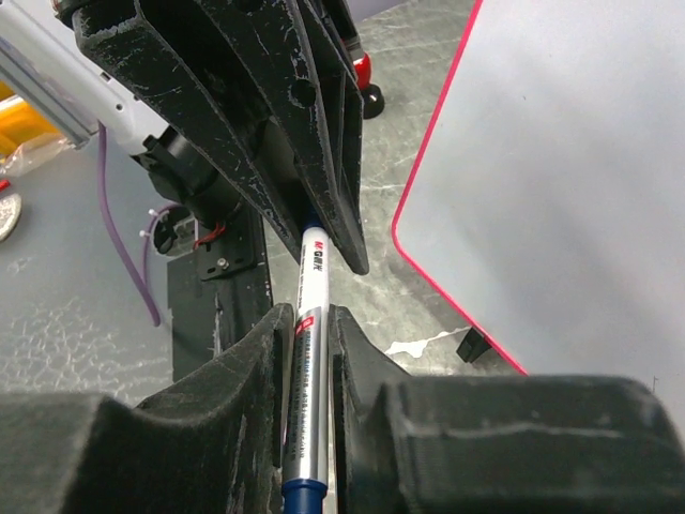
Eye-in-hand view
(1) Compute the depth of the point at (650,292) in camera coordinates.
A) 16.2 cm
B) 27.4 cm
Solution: B
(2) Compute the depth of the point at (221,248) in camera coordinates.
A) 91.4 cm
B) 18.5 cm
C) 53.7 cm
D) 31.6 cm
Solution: C
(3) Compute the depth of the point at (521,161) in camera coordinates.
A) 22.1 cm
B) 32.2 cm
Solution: B
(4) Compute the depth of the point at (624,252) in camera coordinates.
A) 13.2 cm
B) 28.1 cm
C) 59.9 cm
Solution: B
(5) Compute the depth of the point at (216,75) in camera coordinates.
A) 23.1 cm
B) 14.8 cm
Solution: B
